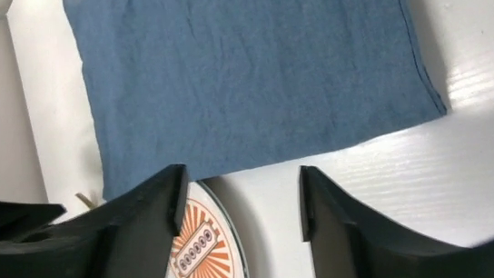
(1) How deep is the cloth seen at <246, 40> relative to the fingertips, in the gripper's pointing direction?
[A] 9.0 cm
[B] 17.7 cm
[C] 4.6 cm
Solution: [B]
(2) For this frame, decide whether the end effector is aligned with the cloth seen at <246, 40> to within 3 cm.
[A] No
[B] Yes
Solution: [A]
